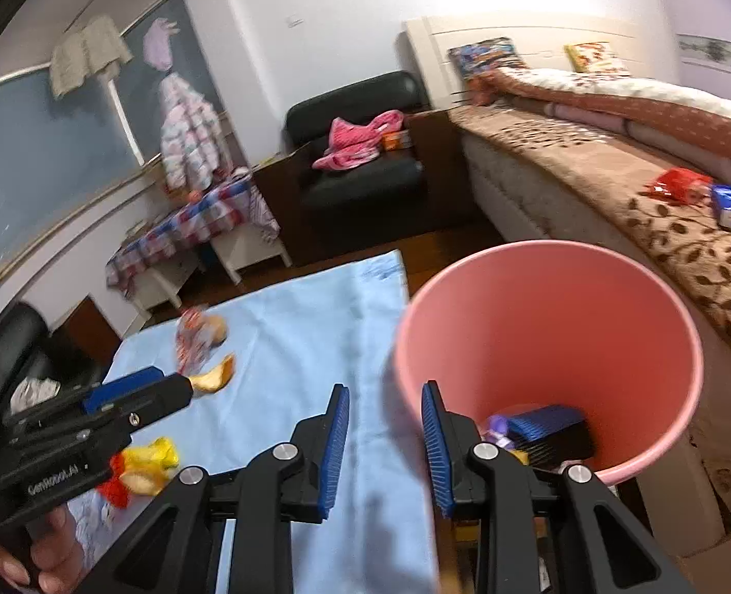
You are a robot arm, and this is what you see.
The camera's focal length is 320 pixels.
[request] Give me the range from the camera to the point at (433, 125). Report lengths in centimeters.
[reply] 116.4 cm
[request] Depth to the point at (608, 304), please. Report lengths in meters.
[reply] 0.230 m
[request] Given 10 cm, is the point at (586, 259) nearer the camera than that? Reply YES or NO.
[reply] NO
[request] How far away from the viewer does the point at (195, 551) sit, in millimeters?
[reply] 44 mm
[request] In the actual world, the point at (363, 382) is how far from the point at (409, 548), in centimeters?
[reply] 13.5 cm
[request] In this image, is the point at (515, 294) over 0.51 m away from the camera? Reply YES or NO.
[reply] NO
